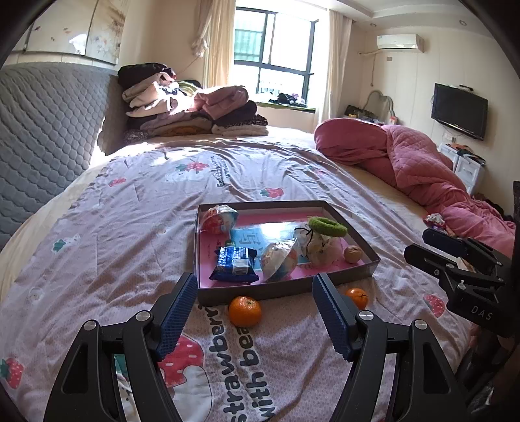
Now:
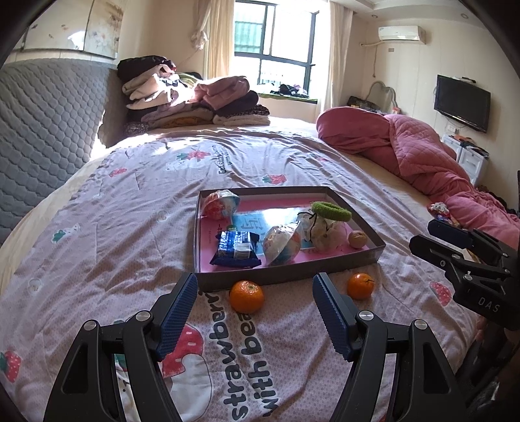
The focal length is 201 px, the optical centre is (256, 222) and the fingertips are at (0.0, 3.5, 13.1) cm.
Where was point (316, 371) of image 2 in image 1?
[311, 381]
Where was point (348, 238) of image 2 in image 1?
[344, 253]
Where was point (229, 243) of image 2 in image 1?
[228, 259]
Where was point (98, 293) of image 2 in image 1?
[100, 305]
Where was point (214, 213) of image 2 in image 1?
[213, 228]
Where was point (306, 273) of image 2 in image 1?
[303, 288]
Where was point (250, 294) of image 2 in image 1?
[249, 310]
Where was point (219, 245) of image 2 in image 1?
[218, 261]
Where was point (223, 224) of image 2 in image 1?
[221, 239]
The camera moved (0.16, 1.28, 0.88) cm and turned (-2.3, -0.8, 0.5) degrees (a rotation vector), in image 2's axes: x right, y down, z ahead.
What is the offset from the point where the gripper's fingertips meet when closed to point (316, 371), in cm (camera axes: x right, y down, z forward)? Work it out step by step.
In image 1: (311, 381)
Lens distortion: too large to triangulate
Estimated depth ≈ 16.5 cm
Right of the camera ≈ 6.4 cm
Down from the camera ≈ 15.9 cm
From the fingertips = (right, down, depth) - fingertips = (6.4, 15.9, 16.5) - (0.0, 3.5, 13.1) = (6.4, 12.4, 3.4) cm
Would the fingertips close on that exact spot? no
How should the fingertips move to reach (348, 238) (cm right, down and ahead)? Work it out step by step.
In image 1: (344, 253)
Lens distortion: small
Corrected for the turn = (344, 253) rotated by (2.3, 0.8, -0.5) degrees = (347, 244)
Parallax in y = 244 - 238 = 6 px, too small to triangulate
Estimated depth ≈ 32.5 cm
Right of the camera ≈ 16.0 cm
Down from the camera ≈ 2.8 cm
From the fingertips = (right, down, depth) - fingertips = (16.0, 2.8, 32.5) - (0.0, 3.5, 13.1) = (16.0, -0.7, 19.4) cm
Would the fingertips close on that exact spot? no
